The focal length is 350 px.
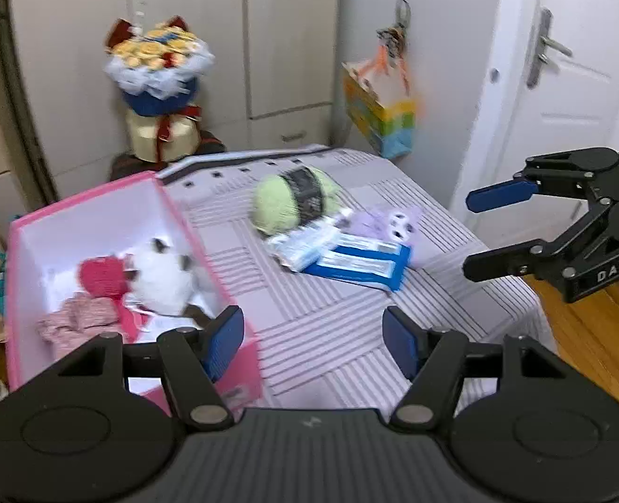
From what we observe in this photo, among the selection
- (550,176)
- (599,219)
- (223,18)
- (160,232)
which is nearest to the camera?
(599,219)

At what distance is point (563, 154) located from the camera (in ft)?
0.732

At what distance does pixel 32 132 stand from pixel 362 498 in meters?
1.220

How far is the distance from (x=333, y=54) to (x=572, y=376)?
1331mm

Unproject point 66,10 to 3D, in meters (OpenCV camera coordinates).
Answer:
(-0.661, -0.638, 0.601)

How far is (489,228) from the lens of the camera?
3.526 feet

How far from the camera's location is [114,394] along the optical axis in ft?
0.200

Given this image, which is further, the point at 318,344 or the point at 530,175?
the point at 318,344

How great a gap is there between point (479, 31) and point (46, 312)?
0.977 m

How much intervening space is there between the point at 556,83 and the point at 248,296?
1015mm

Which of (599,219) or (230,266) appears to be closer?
(599,219)

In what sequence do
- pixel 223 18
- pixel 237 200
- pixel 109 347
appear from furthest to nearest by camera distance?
1. pixel 223 18
2. pixel 237 200
3. pixel 109 347

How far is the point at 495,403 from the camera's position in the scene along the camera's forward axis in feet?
0.195

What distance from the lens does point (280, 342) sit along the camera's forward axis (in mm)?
375

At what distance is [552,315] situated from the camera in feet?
4.100

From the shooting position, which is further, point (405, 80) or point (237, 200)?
point (405, 80)

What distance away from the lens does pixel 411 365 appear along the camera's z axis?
0.362 ft

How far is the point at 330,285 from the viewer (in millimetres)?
439

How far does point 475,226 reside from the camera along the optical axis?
40.48 inches

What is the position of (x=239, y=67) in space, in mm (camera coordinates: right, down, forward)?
(-228, -594, 1016)

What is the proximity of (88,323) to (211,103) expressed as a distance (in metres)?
0.921

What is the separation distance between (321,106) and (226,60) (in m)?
0.441

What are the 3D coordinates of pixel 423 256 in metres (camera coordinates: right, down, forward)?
(0.162, 0.008, 0.485)
